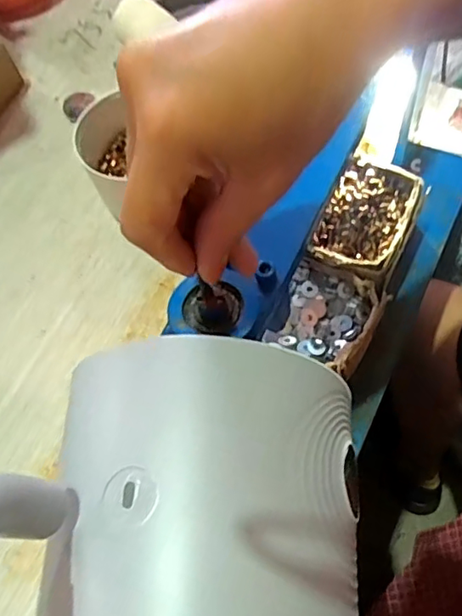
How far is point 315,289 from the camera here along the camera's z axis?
18.60 inches

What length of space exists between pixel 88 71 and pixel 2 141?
13.1cm

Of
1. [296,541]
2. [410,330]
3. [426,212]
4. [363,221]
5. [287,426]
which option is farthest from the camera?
[410,330]

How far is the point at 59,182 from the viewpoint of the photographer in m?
0.611

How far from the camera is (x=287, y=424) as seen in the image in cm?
25.1

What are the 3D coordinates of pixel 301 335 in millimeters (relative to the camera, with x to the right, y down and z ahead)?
(60, 25, 457)

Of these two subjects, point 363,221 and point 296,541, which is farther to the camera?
point 363,221

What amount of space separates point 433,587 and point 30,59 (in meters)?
0.745

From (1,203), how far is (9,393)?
21.2 centimetres

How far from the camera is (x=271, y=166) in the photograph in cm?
21.7

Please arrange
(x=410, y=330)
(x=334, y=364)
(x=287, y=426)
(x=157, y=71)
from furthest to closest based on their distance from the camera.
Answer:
(x=410, y=330)
(x=334, y=364)
(x=287, y=426)
(x=157, y=71)

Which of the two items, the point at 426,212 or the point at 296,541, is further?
the point at 426,212

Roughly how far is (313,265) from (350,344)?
81 mm

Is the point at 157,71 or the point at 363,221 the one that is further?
the point at 363,221

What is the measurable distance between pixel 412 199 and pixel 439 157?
0.126m

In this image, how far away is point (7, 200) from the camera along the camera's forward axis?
0.617 m

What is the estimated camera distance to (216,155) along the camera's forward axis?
0.675 ft

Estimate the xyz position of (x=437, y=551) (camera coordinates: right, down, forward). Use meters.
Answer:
(0.223, 0.263, 0.544)

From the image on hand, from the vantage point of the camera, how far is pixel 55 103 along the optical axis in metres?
0.680

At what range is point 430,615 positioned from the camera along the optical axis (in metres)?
0.518

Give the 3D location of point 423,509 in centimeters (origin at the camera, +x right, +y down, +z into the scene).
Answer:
(38.9, 40.7, 103.5)

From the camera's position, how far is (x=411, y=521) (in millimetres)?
1042

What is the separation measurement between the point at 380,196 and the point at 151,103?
336mm
